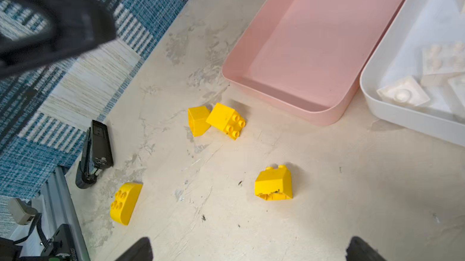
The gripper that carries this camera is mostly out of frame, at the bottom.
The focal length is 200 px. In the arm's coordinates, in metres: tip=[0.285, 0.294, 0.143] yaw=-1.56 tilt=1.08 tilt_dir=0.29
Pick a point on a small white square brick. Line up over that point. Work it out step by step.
Small white square brick: pixel (446, 59)
Spot straight below the gripper: (307, 259)
Gap right in the image ≈ 0.156 m
Gap up in the image ≈ 0.144 m
Image right, in the arm's axes = (cos(yaw), sin(yaw)) = (cos(-1.56), sin(-1.56)) = (0.011, -1.000)
Image up, in the arm's axes = (-sin(yaw), cos(yaw)) = (1.000, 0.011)
Move = gap right × image right + gap up × image up = 0.156 × (0.011, -1.000) + 0.144 × (1.000, 0.011) = (0.146, -0.154) m
Goal = tip + move = (0.285, 0.294) + (0.146, -0.154) = (0.431, 0.140) m
Length of the move = √(0.146² + (-0.154)²) = 0.212 m
Lined up to begin with (within 0.02 m)? 0.212 ≥ 0.02, so no
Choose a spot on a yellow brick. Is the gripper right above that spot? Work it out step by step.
Yellow brick: pixel (225, 119)
Spot straight below the gripper: (307, 259)
Gap right in the image ≈ -0.075 m
Gap up in the image ≈ 0.153 m
Image right, in the arm's axes = (cos(yaw), sin(yaw)) = (cos(-1.56), sin(-1.56)) = (0.011, -1.000)
Image up, in the arm's axes = (-sin(yaw), cos(yaw)) = (1.000, 0.011)
Move = gap right × image right + gap up × image up = -0.075 × (0.011, -1.000) + 0.153 × (1.000, 0.011) = (0.152, 0.077) m
Goal = tip + move = (0.285, 0.294) + (0.152, 0.077) = (0.437, 0.371) m
Length of the move = √(0.152² + 0.077²) = 0.170 m
Lined up (within 0.02 m)? 0.170 ≥ 0.02, so no
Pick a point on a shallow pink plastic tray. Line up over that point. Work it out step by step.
Shallow pink plastic tray: pixel (297, 59)
Spot straight below the gripper: (307, 259)
Gap right in the image ≈ 0.027 m, ignoring height (the point only appears left of the landing spot because of the viewpoint)
Gap up in the image ≈ 0.235 m
Image right, in the arm's axes = (cos(yaw), sin(yaw)) = (cos(-1.56), sin(-1.56)) = (0.011, -1.000)
Image up, in the arm's axes = (-sin(yaw), cos(yaw)) = (1.000, 0.011)
Move = gap right × image right + gap up × image up = 0.027 × (0.011, -1.000) + 0.235 × (1.000, 0.011) = (0.235, -0.024) m
Goal = tip + move = (0.285, 0.294) + (0.235, -0.024) = (0.520, 0.270) m
Length of the move = √(0.235² + (-0.024)²) = 0.236 m
Lined up to begin with (within 0.02 m)? 0.236 ≥ 0.02, so no
